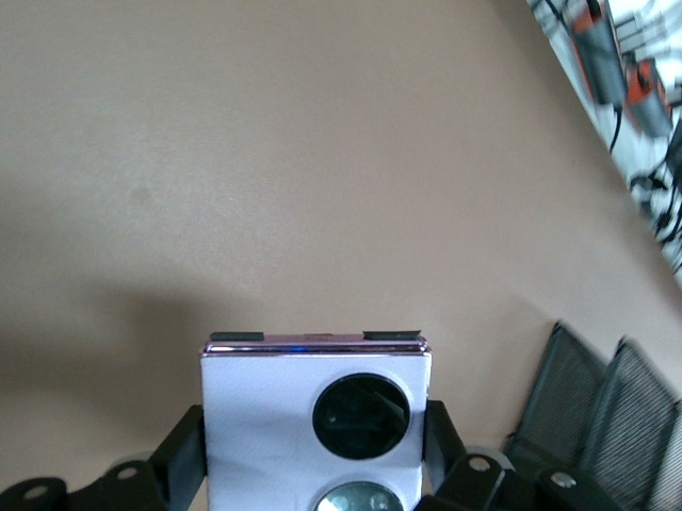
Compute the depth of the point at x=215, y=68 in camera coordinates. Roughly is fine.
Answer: 0.21 m
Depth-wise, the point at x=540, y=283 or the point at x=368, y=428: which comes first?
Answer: the point at x=368, y=428
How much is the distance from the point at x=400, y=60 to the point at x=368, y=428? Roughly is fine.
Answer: 0.24 m
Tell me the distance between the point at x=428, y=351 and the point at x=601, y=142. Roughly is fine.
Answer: 0.45 m
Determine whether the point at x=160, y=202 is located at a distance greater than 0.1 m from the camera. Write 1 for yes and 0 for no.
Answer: 1
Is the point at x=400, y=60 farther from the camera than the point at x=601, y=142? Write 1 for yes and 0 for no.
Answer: 0
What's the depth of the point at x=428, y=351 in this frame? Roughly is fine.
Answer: 0.13 m
